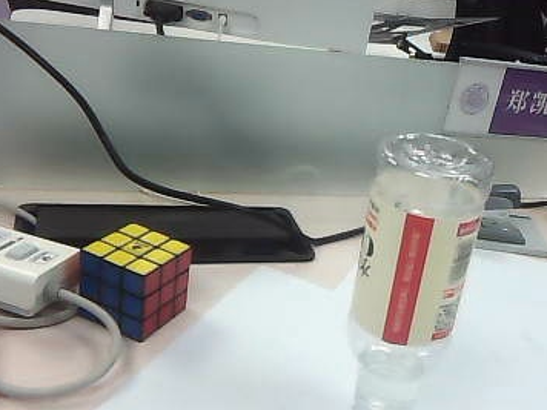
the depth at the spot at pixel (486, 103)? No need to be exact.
approximately 79 cm
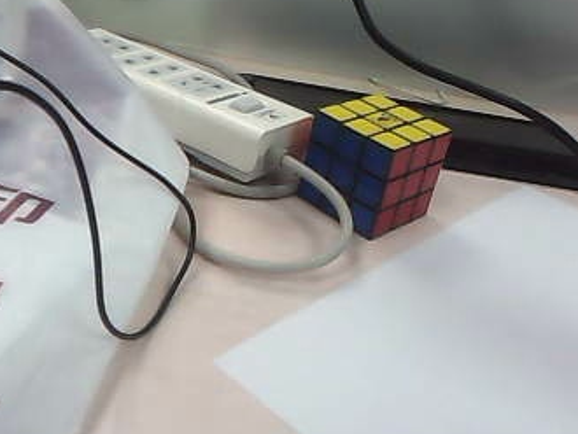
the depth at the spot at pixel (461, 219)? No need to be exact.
approximately 50 cm
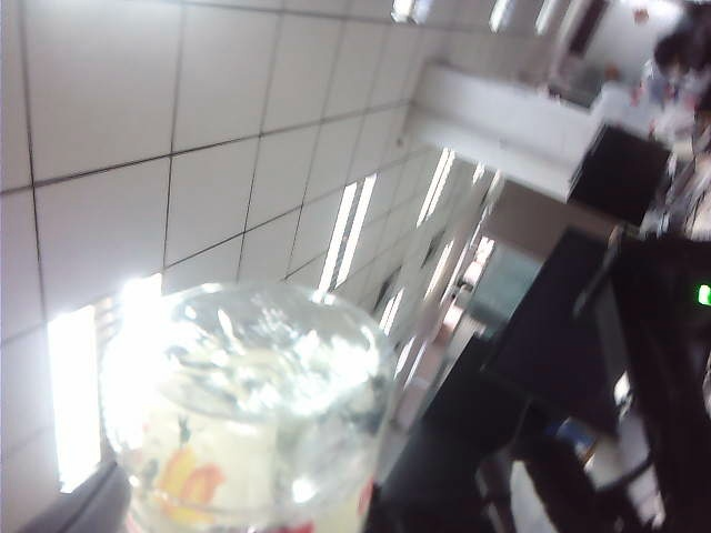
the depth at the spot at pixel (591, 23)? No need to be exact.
approximately 512 cm
